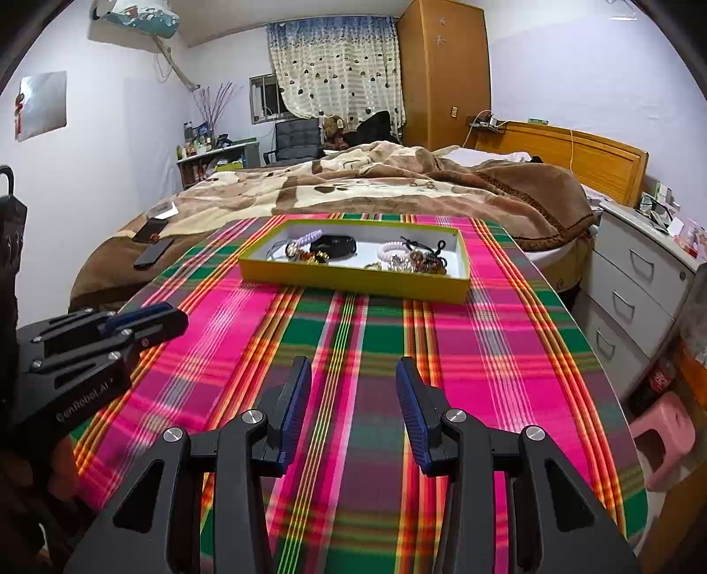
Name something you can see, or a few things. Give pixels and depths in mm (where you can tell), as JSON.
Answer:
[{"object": "plaid cloth", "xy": [442, 353], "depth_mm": 224}, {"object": "white coil band", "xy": [393, 251]}, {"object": "yellow-green shallow box", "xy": [354, 278], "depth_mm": 294}, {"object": "white nightstand", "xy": [636, 274]}, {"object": "black wristband", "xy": [335, 243], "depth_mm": 402}, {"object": "pink stool", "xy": [677, 427]}]

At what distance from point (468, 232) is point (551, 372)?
316mm

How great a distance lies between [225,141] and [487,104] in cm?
238.8

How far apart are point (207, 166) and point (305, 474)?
2789 mm

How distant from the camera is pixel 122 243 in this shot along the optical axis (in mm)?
602

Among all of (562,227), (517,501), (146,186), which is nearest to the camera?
(517,501)

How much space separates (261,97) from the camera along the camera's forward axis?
6.992 ft

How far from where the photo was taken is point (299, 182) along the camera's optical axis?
104.3 centimetres

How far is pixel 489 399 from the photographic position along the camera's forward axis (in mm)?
179

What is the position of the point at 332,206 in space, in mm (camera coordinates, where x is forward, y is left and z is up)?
(780, 56, 266)

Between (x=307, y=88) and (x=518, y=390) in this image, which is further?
(x=307, y=88)

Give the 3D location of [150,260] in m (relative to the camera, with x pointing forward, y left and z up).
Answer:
(0.567, 0.526, 0.094)

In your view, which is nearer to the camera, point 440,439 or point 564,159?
point 440,439

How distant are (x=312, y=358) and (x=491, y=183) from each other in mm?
1026

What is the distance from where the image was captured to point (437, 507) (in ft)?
0.39

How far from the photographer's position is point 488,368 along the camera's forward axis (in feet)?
0.67

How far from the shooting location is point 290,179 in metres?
1.08

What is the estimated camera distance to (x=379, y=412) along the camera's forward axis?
18.1cm
